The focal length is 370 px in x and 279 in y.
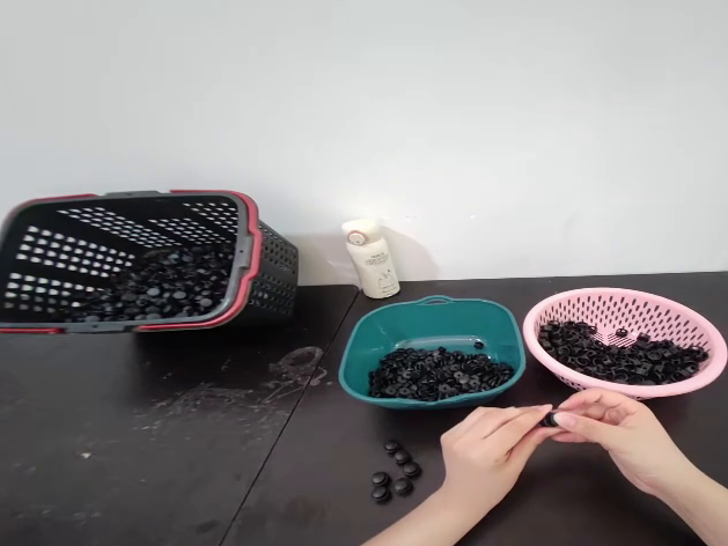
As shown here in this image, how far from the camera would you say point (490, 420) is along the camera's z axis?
27.9 centimetres

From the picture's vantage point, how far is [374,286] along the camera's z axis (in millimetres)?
686

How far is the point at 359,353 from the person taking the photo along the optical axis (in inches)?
18.74

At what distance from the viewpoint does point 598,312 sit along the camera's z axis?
478mm

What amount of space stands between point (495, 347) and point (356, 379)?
0.676 feet

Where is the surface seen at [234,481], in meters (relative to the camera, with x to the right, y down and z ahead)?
(-0.136, 0.298, 0.420)

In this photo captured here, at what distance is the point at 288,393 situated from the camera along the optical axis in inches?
20.66

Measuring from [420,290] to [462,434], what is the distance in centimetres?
47.7

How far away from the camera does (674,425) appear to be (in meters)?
0.319

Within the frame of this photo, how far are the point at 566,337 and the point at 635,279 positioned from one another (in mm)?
309

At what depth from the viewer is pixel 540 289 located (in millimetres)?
688

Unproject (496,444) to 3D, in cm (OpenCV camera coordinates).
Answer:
(10.2, 18.3, 26.3)

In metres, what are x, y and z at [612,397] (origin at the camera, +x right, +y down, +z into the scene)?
(0.212, 0.143, 0.263)

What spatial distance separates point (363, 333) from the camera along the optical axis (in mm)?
496

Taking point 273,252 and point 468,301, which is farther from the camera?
point 273,252

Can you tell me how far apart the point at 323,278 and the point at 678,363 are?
630 millimetres

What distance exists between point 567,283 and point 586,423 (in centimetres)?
48.8

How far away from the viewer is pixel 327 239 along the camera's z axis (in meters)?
0.774

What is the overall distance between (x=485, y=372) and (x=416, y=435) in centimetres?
12.5
